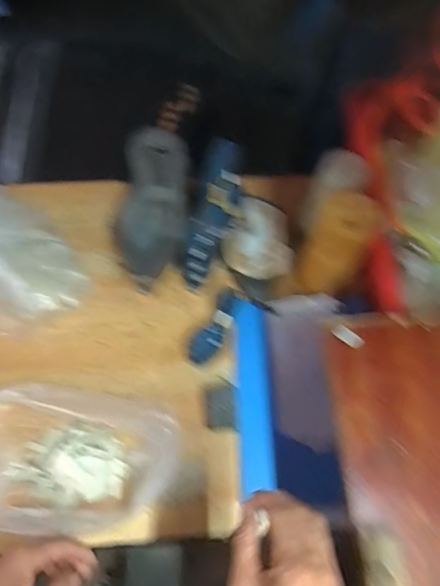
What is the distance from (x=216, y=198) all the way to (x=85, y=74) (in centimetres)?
138.7

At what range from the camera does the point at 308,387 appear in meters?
0.682

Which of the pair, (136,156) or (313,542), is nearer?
(313,542)

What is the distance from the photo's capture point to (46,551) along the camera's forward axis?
456mm

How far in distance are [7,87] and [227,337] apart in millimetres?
1549

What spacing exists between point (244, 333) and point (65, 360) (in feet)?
0.937

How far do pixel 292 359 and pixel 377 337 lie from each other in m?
0.218

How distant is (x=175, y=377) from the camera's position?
68.3 centimetres

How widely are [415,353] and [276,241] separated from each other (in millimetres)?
317

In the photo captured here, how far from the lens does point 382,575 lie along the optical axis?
392 mm

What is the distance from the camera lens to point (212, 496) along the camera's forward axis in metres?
0.626

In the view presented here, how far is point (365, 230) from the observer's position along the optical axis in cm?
58.8

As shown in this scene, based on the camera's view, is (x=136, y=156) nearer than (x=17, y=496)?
No

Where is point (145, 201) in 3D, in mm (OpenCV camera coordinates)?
(-120, -148, 715)

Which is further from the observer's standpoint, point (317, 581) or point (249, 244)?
point (249, 244)

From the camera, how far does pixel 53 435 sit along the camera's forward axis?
25.11 inches

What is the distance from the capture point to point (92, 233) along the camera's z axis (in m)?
0.809

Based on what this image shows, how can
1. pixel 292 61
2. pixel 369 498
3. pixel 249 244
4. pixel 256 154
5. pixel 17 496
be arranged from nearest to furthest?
pixel 369 498, pixel 17 496, pixel 249 244, pixel 292 61, pixel 256 154

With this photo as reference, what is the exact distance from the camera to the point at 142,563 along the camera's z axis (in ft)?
4.612

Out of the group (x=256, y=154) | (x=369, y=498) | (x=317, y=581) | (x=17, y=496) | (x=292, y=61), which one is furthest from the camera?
(x=256, y=154)

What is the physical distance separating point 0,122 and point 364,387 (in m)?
1.736

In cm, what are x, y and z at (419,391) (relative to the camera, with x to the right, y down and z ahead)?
(21.6, 10.7, 47.8)

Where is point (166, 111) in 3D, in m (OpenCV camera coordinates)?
(-0.170, -0.579, 1.410)
